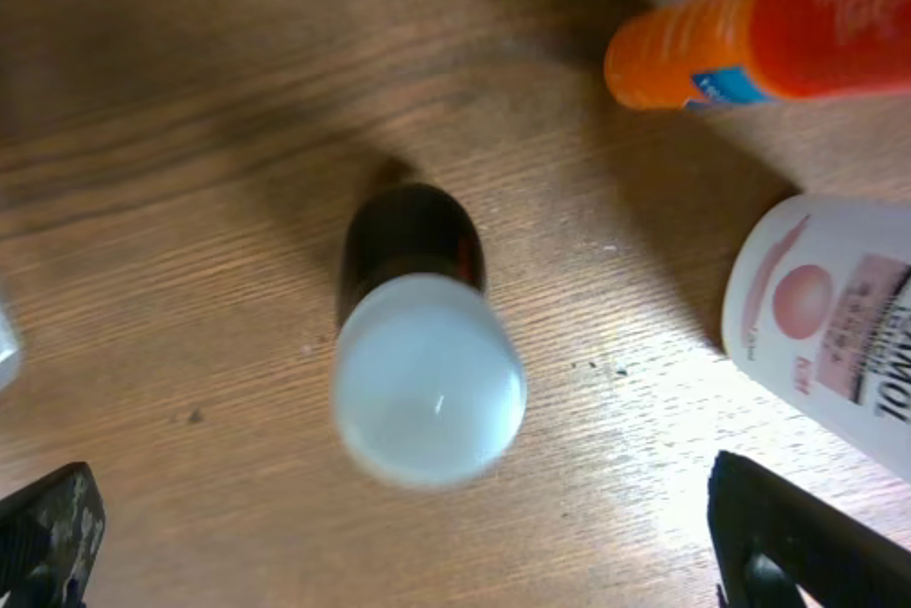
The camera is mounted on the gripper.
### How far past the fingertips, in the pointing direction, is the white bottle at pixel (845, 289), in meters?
0.063 m

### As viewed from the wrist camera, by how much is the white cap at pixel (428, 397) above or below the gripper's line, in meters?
0.021 m up

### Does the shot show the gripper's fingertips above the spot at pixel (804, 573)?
yes

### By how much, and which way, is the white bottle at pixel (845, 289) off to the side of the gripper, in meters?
0.118 m right

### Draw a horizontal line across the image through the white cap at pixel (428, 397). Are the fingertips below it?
yes

